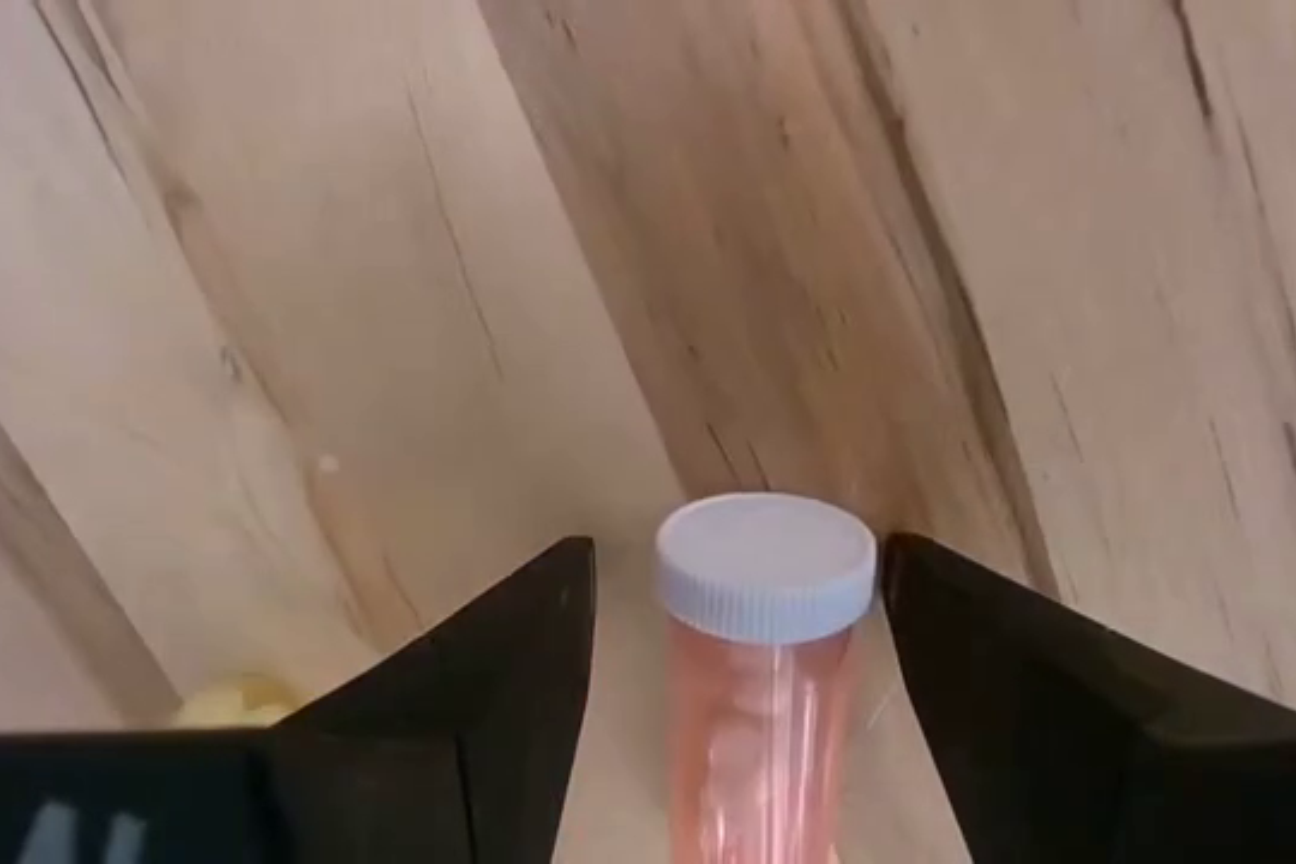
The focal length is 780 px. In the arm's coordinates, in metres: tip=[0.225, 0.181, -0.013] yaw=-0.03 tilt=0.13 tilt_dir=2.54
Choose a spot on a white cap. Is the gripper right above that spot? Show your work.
White cap: pixel (769, 555)
Spot straight below the gripper: (758, 561)
Gap right in the image ~ 0.001 m
Gap up in the image ~ 0.005 m
Image right, in the arm's axes = (cos(yaw), sin(yaw)) = (cos(-0.03), sin(-0.03)) = (1.000, -0.030)
Image up, in the arm's axes = (-sin(yaw), cos(yaw)) = (0.030, 1.000)
Move = gap right * image right + gap up * image up = 0.001 * (1.000, -0.030) + 0.005 * (0.030, 1.000) = (0.001, 0.005) m
Target = tip + move = (0.225, 0.181) + (0.001, 0.005) = (0.226, 0.186) m
Length of the move = sqrt(0.001**2 + 0.005**2) = 0.005 m
Lined up (within 0.02 m)? 0.005 < 0.02, so yes
